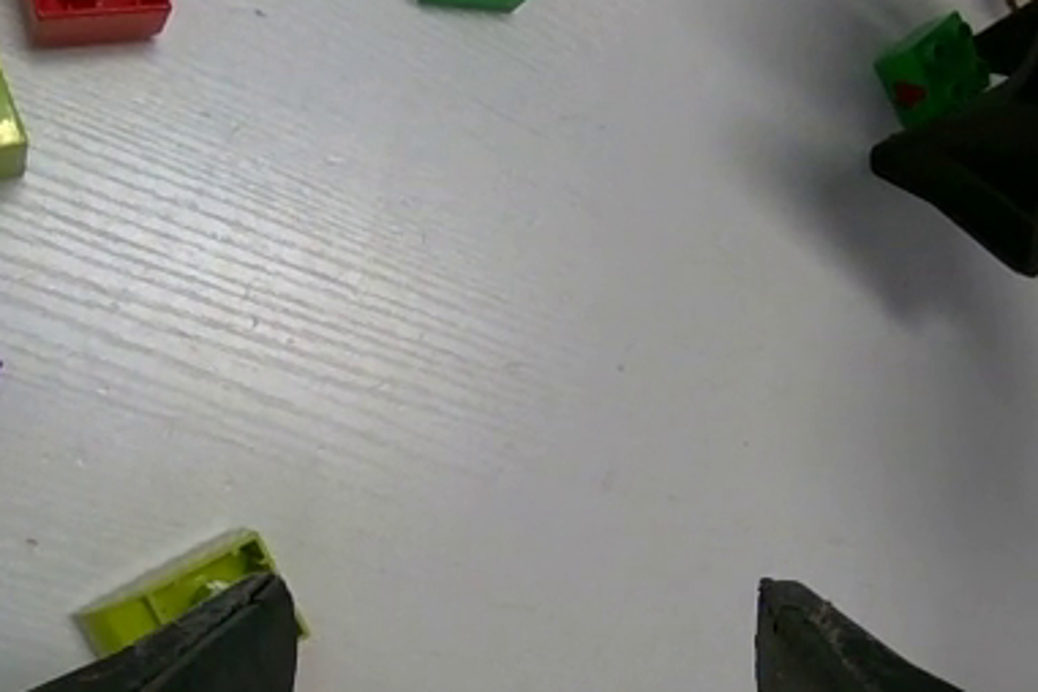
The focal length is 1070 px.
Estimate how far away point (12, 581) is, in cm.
27.0
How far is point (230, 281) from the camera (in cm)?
29.4
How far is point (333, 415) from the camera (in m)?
0.308
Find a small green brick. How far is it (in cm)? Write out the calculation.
Pixel: (935, 69)
Opposite edges: (886, 93), (974, 50)
Size in the image = sqrt((974 - 886)^2 + (93 - 50)^2) = 98 px
Physical size: about 3.5 cm
Distance = focal length * physical size / size in the image = 1070 * 3.5 / 98 = 38.2 cm
